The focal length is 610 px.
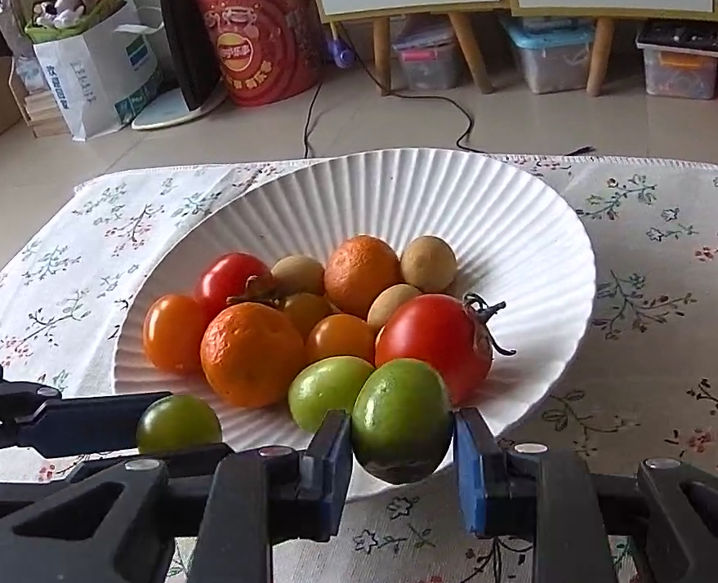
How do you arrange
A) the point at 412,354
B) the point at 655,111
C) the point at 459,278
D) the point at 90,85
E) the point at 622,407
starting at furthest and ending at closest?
1. the point at 90,85
2. the point at 655,111
3. the point at 459,278
4. the point at 622,407
5. the point at 412,354

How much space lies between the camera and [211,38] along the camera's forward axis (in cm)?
133.4

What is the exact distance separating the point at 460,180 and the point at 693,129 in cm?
87.0

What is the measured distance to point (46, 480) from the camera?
10.50 inches

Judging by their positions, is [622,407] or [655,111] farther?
[655,111]

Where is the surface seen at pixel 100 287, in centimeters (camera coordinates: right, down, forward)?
(-17.2, -0.3, 38.0)

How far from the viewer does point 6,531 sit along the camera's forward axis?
2.55 inches

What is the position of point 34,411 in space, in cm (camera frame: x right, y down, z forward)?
(-10.1, 3.7, 16.6)

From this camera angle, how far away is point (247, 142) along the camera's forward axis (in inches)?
49.71

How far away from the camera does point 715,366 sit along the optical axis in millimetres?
225

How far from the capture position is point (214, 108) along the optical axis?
144.5 centimetres

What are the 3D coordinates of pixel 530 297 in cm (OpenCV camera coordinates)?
(6.8, 0.3, 23.6)

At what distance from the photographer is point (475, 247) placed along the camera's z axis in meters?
0.279

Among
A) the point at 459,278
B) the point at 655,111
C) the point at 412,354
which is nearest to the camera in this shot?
the point at 412,354

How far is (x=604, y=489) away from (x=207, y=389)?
19.6cm

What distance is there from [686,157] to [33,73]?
1.726 meters

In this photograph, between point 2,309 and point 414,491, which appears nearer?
point 414,491

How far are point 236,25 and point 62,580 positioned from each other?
1.388m

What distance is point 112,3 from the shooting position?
1398 mm

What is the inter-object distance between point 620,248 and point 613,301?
0.038 m

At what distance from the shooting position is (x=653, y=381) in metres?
0.229

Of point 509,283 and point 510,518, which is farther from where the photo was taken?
point 509,283

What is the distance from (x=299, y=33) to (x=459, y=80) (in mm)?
401
